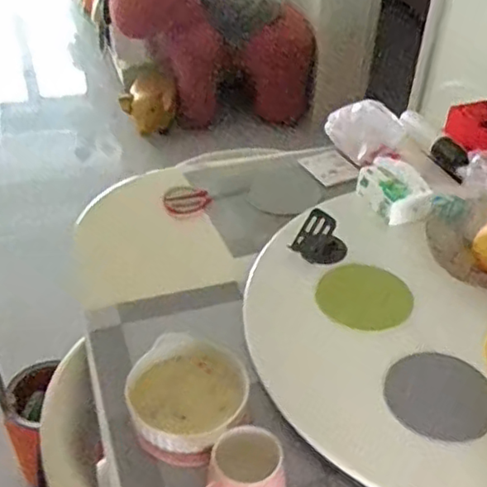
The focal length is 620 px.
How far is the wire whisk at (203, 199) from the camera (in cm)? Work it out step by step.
Edges: (162, 197), (242, 193)
Actual size ≈ 15.6 cm
Apparent size = sqrt((242 - 162)^2 + (197 - 193)^2) = 80 px
Distance = focal length * actual size / apparent size = 620 * 15.6 / 80 = 120.9 cm
